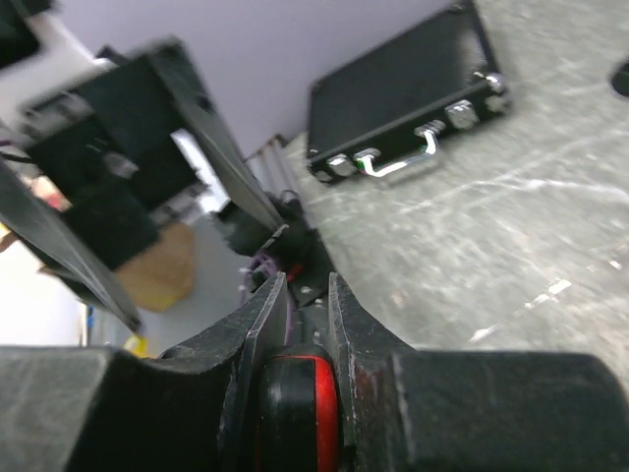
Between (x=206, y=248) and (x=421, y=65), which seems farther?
(x=206, y=248)

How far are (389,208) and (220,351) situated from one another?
485 mm

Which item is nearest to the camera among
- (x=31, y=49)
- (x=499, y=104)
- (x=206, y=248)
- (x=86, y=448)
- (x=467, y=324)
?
(x=86, y=448)

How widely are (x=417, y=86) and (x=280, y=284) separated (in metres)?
0.487

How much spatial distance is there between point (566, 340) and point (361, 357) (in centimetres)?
40.0

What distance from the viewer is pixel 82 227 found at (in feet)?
0.721

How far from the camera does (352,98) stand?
609 mm

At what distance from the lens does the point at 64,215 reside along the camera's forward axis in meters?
0.212

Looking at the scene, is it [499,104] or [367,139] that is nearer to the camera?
[499,104]

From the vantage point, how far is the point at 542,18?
0.547m

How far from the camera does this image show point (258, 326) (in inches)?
3.66

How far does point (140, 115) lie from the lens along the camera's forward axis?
0.221m

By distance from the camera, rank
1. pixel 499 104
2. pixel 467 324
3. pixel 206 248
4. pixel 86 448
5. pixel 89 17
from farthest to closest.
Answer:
1. pixel 206 248
2. pixel 89 17
3. pixel 499 104
4. pixel 467 324
5. pixel 86 448

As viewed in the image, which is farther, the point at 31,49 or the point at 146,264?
the point at 146,264

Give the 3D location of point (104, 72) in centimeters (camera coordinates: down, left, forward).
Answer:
(-8.7, 11.7, 20.6)

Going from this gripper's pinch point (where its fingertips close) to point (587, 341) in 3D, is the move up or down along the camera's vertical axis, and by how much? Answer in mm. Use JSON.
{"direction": "down", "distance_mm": 79}

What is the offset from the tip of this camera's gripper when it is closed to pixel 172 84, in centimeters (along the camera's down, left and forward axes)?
(-10.0, 7.6, 6.1)

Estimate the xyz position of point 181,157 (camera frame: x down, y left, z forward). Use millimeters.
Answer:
(-49, 91, 250)

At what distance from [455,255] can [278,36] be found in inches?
18.86

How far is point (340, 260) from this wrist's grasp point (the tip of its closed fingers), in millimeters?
405

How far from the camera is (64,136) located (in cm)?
20.9

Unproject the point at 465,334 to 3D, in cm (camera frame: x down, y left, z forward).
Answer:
(10.7, -15.2, 40.7)

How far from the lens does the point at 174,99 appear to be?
21.5 centimetres

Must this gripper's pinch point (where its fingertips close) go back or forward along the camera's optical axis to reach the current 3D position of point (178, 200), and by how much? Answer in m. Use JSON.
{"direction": "forward", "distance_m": 0.106}

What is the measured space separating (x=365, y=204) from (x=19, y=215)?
17.60 inches

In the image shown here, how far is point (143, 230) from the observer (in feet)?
0.787

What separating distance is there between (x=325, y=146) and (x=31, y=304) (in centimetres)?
265.6
